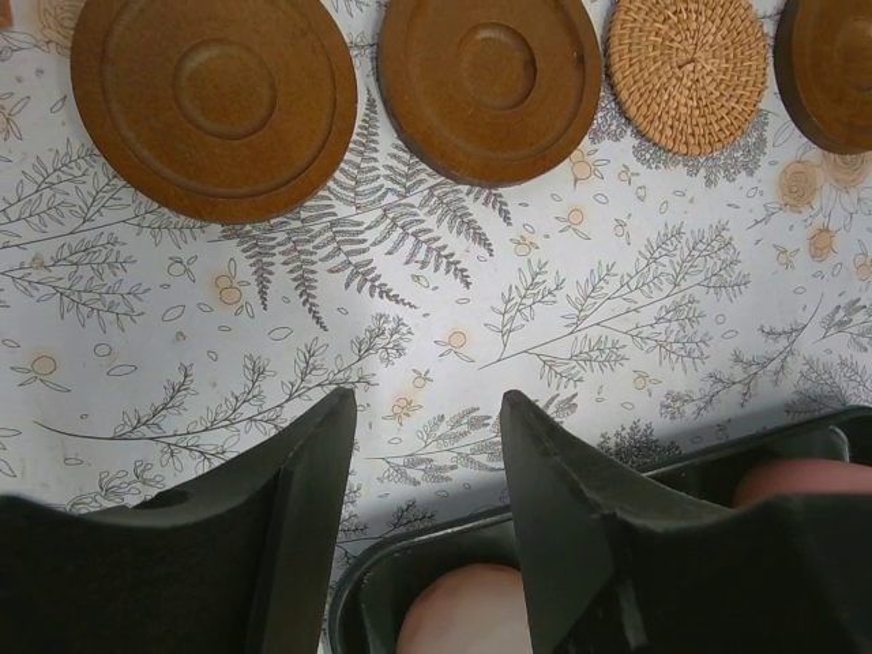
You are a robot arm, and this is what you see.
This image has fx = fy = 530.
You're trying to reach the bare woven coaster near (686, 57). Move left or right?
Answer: right
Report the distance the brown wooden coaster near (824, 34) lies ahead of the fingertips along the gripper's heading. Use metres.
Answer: around 0.234 m
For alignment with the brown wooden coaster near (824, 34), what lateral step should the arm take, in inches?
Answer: 8.7 in right
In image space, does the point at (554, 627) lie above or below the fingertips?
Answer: below
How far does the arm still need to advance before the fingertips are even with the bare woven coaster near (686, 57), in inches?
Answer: around 8.1 in
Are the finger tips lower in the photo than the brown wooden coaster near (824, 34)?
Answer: yes
